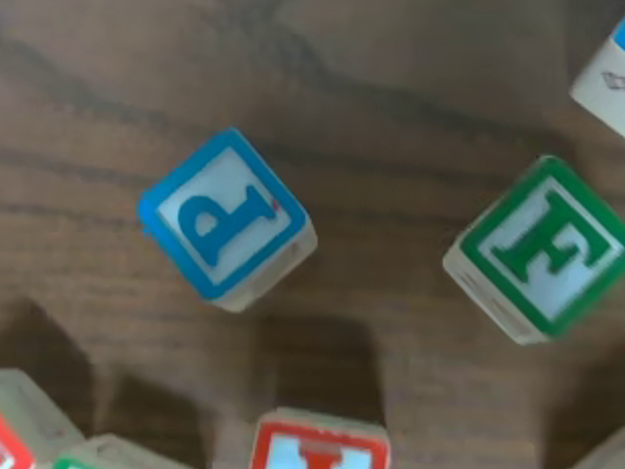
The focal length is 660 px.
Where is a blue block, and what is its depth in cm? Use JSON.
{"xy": [221, 215], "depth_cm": 14.7}
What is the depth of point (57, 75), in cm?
18.4
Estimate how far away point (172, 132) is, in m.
0.181
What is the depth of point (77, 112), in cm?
18.3
